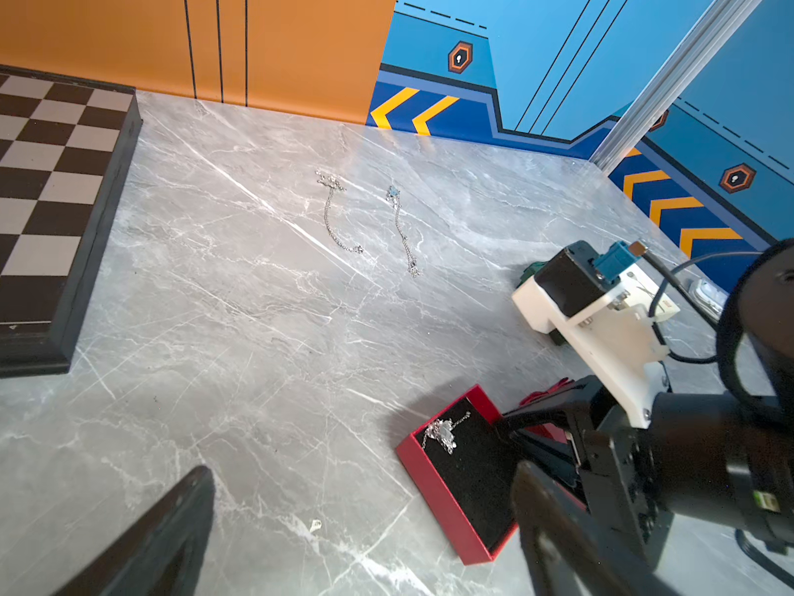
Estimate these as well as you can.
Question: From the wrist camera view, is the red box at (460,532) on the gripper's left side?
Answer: no

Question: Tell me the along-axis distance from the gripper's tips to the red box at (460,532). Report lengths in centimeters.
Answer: 6.7 cm or so.

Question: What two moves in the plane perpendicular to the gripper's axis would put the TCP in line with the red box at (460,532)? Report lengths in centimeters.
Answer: The gripper should go 6.2 cm to the right and 14.3 cm down.

